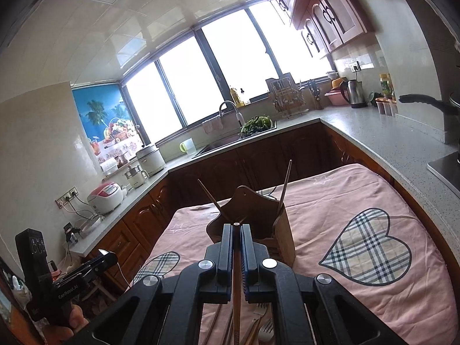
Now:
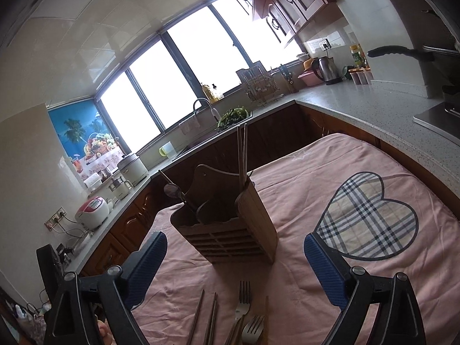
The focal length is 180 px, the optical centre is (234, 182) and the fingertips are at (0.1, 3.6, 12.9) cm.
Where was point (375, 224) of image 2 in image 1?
[377, 256]
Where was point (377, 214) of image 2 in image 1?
[380, 248]
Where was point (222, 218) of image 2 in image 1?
[256, 235]
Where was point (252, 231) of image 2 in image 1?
[280, 250]
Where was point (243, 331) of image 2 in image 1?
[260, 330]
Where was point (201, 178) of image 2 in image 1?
[240, 196]
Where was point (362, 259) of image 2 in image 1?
[362, 283]
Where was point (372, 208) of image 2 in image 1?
[377, 242]
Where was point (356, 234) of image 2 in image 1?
[360, 262]
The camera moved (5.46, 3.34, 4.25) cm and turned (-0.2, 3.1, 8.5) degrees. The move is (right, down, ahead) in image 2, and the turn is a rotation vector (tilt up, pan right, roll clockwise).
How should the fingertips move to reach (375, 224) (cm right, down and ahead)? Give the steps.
Same point in image 1: (377, 256)
Lens distortion: too large to triangulate
Estimated depth ≈ 21.1 cm
Right of the camera ≈ 22.2 cm
Down from the camera ≈ 6.6 cm
From the fingertips = (right, down, depth) − fingertips = (22.2, 6.6, 21.1) − (0.1, 3.6, 12.9) = (22.1, 3.0, 8.2) cm
Between the fingers? no
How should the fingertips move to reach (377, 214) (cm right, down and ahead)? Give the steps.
Same point in image 1: (380, 248)
Lens distortion: too large to triangulate
Estimated depth ≈ 22.1 cm
Right of the camera ≈ 23.4 cm
Down from the camera ≈ 5.2 cm
From the fingertips = (right, down, depth) − fingertips = (23.4, 5.2, 22.1) − (0.1, 3.6, 12.9) = (23.3, 1.6, 9.2) cm
Between the fingers? no
